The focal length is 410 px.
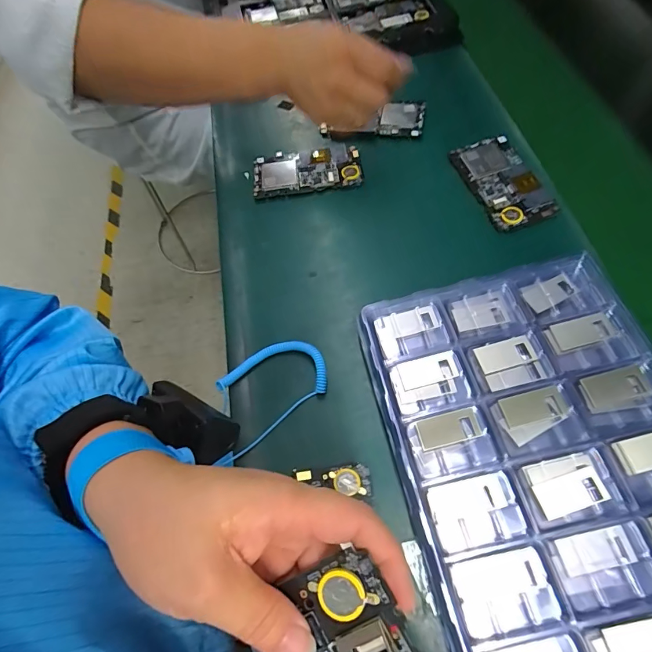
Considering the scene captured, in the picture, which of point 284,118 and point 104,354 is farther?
point 284,118

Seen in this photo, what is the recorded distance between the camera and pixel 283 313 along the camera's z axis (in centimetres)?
40.1

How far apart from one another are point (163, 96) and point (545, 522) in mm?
516

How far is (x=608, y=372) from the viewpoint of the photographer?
305mm

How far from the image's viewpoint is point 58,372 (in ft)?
0.782

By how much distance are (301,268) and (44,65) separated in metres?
0.314

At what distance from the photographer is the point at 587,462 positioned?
277 millimetres

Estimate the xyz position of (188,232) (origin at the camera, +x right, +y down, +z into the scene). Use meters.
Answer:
(-0.470, -0.319, 1.400)

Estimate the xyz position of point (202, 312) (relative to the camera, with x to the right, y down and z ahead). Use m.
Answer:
(-0.387, -0.043, 1.278)

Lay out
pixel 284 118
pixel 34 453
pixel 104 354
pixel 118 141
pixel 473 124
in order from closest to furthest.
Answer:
pixel 34 453 → pixel 104 354 → pixel 473 124 → pixel 284 118 → pixel 118 141

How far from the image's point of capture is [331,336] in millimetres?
379

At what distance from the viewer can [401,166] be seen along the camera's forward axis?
0.470 meters

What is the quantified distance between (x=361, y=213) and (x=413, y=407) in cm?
22.3

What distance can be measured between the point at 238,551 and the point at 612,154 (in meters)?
0.922

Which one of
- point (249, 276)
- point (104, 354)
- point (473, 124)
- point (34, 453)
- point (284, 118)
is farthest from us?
point (284, 118)

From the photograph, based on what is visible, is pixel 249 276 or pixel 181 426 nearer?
pixel 181 426

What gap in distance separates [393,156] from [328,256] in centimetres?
16.0

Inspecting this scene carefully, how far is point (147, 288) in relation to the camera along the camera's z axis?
51.43 inches

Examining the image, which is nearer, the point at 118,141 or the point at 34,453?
the point at 34,453

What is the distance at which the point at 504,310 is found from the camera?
0.350 meters

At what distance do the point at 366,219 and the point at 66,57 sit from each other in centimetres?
31.6

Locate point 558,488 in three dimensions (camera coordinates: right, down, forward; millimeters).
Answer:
(157, 109, 275)

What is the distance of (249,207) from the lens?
465 millimetres
